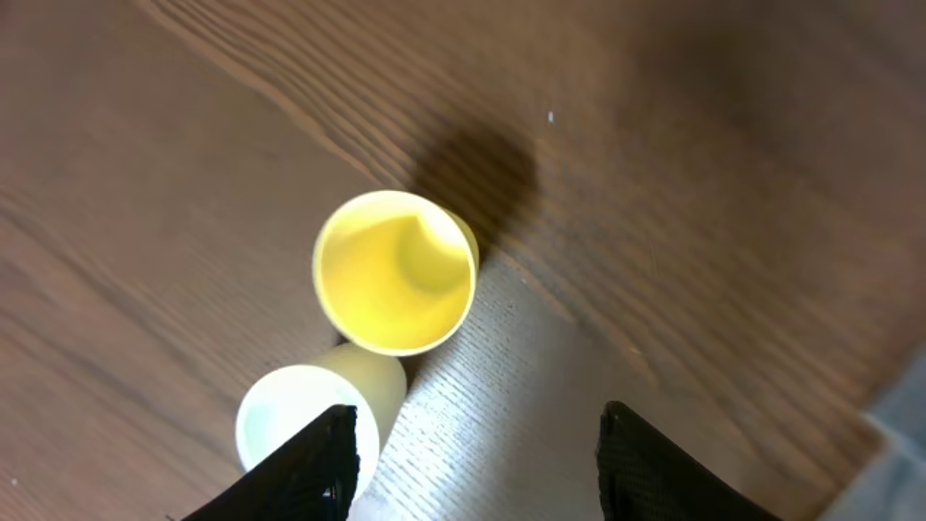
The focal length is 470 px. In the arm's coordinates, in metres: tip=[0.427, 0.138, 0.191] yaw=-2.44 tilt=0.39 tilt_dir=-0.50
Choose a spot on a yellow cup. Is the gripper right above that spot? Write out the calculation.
Yellow cup: pixel (397, 251)
Spot straight below the gripper: (512, 285)
Offset right in the picture ≈ -0.072 m
Offset up in the picture ≈ 0.020 m
Picture right, in the arm's axes = (cos(yaw), sin(yaw)) = (cos(-2.44), sin(-2.44)) = (-0.764, -0.645)
Picture up, in the arm's axes = (-sin(yaw), cos(yaw)) = (0.645, -0.764)
Move = offset right * picture right + offset up * picture up = -0.072 * (-0.764, -0.645) + 0.020 * (0.645, -0.764) = (0.068, 0.031) m
Target = tip + move = (0.427, 0.138) + (0.068, 0.031) = (0.495, 0.169) m
Length of the move = sqrt(0.068^2 + 0.031^2) = 0.075 m
Lined up (within 0.02 m)? 0.075 >= 0.02, so no
